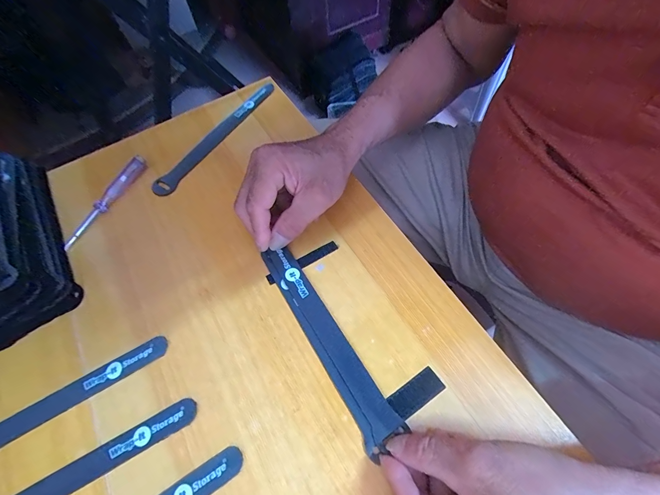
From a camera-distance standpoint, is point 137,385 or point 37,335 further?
point 37,335

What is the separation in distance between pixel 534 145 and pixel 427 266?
5.27 inches

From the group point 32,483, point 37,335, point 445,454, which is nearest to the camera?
point 445,454

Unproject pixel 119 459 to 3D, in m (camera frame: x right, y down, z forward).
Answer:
(-0.154, 0.155, 0.236)

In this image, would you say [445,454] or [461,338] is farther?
[461,338]

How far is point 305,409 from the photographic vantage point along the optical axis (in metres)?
0.246

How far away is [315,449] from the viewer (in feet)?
0.764

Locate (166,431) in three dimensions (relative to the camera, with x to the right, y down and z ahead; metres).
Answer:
(-0.123, 0.137, 0.242)

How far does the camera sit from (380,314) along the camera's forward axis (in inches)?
10.85

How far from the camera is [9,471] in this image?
0.783 ft

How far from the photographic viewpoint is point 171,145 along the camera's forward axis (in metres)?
0.427

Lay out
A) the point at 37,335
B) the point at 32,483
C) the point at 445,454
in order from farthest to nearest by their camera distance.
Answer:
1. the point at 37,335
2. the point at 32,483
3. the point at 445,454

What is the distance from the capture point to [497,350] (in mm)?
261

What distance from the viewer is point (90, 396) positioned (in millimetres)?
257

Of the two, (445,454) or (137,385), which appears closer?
(445,454)

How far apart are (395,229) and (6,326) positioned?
1.121ft

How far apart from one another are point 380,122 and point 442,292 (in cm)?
18.0

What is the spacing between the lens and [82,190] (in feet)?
1.403

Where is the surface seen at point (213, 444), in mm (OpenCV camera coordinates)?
(-86, 145, 238)

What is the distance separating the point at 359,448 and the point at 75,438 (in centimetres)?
21.5

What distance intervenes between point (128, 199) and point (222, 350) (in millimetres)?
209

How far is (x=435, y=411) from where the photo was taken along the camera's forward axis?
0.240m

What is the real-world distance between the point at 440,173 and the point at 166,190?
1.099ft
